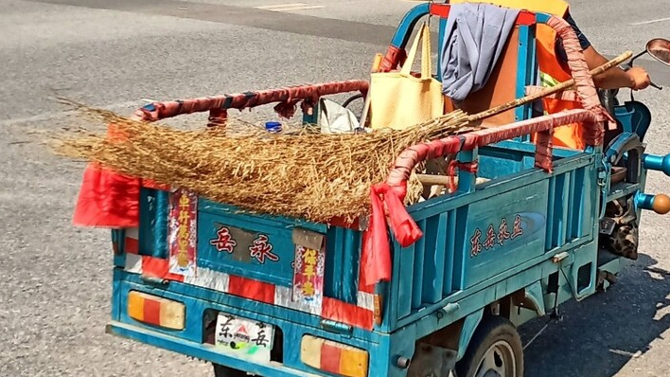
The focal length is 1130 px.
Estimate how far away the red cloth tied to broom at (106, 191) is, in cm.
354.7
